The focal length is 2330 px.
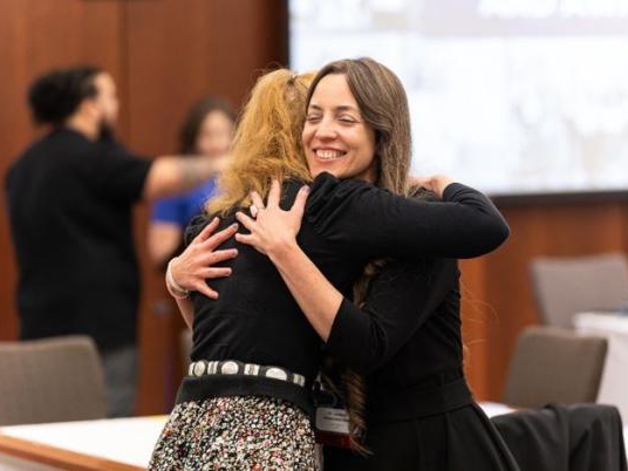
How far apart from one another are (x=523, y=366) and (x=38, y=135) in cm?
392

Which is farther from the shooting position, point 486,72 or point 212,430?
point 486,72

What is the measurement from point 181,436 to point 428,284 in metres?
0.53

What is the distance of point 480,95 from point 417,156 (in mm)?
596

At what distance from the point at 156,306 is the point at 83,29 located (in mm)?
1335

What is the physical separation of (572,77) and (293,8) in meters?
2.00

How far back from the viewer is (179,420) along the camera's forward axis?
13.9ft

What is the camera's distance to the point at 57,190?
8467 mm

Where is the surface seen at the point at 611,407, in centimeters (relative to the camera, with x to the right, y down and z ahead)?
(69, 40, 539)

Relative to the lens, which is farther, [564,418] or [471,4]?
[471,4]

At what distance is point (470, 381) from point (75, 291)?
1.57 metres

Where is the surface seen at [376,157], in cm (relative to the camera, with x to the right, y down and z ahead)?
(12, -15, 447)

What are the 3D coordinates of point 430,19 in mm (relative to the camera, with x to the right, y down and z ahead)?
(589, -1092, 11787)

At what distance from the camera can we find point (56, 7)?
10572 millimetres

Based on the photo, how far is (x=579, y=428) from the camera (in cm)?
519

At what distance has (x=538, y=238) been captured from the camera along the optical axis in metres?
12.7

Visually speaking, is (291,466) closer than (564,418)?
Yes

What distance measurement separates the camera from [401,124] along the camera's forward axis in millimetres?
4415

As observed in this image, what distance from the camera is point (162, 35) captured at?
36.3 feet

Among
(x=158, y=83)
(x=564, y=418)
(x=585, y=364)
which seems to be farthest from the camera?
(x=158, y=83)

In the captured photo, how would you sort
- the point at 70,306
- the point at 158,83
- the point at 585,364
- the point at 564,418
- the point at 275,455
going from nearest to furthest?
the point at 275,455, the point at 564,418, the point at 585,364, the point at 70,306, the point at 158,83

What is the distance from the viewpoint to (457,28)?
11916 millimetres

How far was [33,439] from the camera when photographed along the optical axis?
18.5 ft
